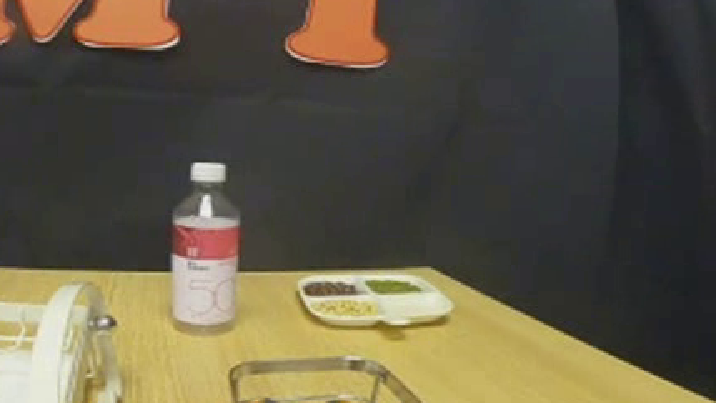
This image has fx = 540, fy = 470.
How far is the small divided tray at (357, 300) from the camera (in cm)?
62.4
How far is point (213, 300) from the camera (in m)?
0.496
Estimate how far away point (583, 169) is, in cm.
84.2
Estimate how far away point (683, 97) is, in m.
0.715
